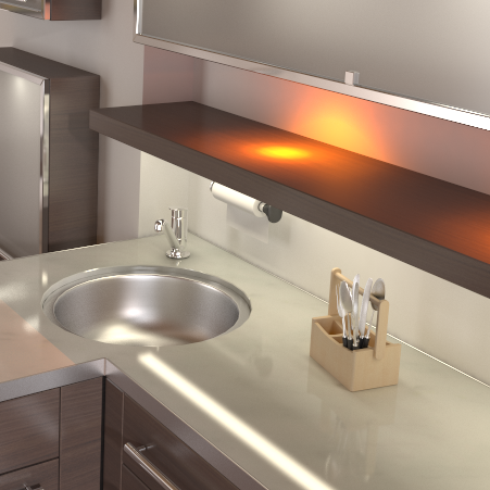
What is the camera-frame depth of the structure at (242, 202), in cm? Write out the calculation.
Edge pixels: (210, 188), (280, 218)
Physical size across the view ~ 17.8 cm
Apparent size = sqrt((280 - 210)**2 + (218 - 188)**2) = 76 px
Focal length ~ 960 px
Depth = focal length * physical size / apparent size = 960 * 17.8 / 76 = 224.8 cm
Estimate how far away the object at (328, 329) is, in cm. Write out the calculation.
Edge pixels: (339, 268), (339, 381)
Physical size across the view ~ 21.1 cm
Apparent size = 381 - 268 = 113 px
Depth = focal length * physical size / apparent size = 960 * 21.1 / 113 = 179.3 cm
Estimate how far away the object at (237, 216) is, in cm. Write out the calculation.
Edge pixels: (211, 182), (268, 242)
Physical size across the view ~ 19.3 cm
Apparent size = sqrt((268 - 211)**2 + (242 - 182)**2) = 83 px
Depth = focal length * physical size / apparent size = 960 * 19.3 / 83 = 223.2 cm
